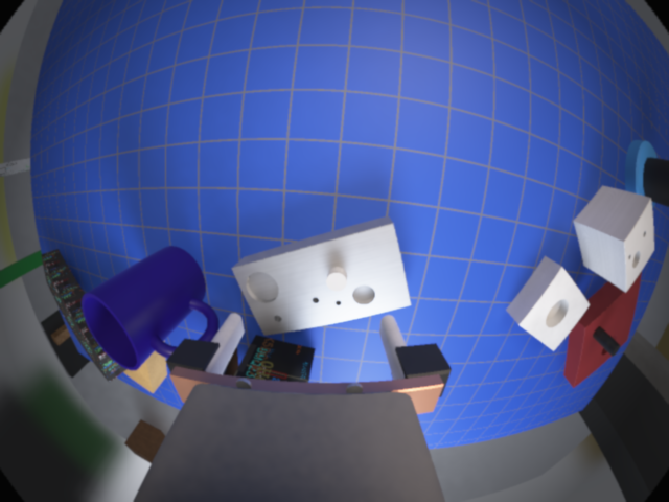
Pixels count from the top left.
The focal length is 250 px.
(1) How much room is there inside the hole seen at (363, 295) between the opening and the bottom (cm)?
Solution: about 0.6 cm
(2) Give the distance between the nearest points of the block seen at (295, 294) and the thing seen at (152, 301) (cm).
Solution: about 3.0 cm
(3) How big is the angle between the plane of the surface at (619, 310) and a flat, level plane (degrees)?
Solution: about 0°
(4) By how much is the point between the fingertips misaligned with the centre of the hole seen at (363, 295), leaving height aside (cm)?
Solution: about 3.1 cm
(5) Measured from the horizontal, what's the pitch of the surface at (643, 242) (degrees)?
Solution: about 0°
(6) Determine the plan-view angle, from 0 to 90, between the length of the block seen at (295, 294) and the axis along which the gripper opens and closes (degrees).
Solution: about 18°
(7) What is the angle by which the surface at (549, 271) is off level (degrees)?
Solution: about 90°
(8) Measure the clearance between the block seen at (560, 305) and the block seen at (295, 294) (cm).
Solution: about 10.8 cm
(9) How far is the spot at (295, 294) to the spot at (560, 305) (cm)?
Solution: about 25.6 cm
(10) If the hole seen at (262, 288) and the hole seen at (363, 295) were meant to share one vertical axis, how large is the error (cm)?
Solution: about 7.3 cm
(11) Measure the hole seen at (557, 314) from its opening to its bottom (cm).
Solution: about 1.3 cm
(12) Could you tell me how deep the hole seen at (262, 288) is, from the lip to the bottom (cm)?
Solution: about 0.5 cm
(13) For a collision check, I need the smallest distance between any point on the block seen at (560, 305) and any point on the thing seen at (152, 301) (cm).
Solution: about 25.0 cm
